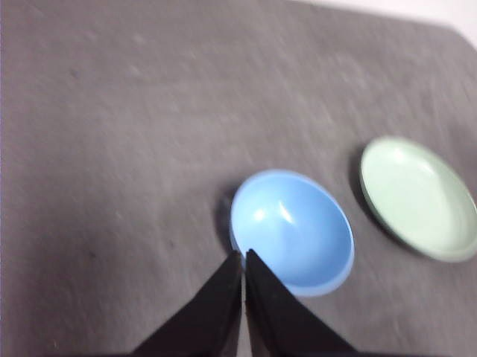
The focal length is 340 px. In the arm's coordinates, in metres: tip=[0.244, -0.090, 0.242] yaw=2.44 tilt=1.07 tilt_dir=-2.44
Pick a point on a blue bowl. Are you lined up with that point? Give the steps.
Blue bowl: at (292, 230)
Going straight down, the gripper lands: below the image
Gap right in the image ≈ 0.120 m
Gap up in the image ≈ 0.150 m
Image right, in the arm's axes = (cos(yaw), sin(yaw)) = (cos(2.44), sin(2.44)) = (-0.764, 0.645)
Image up, in the arm's axes = (-sin(yaw), cos(yaw)) = (-0.645, -0.764)
Move = gap right · image right + gap up · image up = 0.120 · (-0.764, 0.645) + 0.150 · (-0.645, -0.764) = (-0.188, -0.037) m
New position = tip + move = (0.244, -0.090) + (-0.188, -0.037) = (0.056, -0.127) m
Distance to move = √((-0.188)² + (-0.037)²) = 0.192 m
Lined up (within 0.02 m)? 0.192 ≥ 0.02, so no
